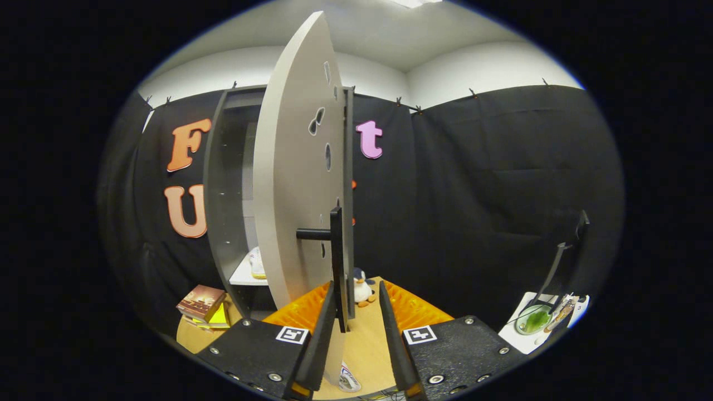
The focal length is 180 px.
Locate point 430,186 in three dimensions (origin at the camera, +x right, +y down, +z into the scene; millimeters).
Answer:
(427, -149, 1076)

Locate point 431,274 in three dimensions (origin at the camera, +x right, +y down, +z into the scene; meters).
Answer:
(0.462, 0.507, 1.067)

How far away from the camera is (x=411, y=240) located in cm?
111.3

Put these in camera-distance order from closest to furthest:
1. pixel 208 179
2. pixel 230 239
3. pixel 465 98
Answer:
pixel 208 179, pixel 230 239, pixel 465 98

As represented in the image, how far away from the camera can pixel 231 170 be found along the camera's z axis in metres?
0.457

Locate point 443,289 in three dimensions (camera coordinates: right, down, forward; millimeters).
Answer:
(521, 600, 979)

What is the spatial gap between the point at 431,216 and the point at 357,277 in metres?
0.663

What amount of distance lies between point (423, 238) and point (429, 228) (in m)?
0.086

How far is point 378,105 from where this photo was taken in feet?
3.204

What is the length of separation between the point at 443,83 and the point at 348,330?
190.5cm

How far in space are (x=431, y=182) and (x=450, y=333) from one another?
110.6 cm

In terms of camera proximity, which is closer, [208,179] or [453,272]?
[208,179]

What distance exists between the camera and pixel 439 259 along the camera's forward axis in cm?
102.5

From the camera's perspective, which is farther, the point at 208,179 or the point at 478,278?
the point at 478,278

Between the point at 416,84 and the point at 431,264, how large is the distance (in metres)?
1.755

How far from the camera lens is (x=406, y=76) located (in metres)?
1.348

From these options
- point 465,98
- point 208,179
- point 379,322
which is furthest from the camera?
point 465,98

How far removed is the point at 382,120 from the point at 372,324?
1.215m

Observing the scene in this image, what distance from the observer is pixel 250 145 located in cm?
57.7

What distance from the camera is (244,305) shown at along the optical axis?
407 mm

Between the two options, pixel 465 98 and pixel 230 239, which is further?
pixel 465 98

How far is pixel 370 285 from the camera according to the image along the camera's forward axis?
87.4 centimetres

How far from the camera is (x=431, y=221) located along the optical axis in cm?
109.0
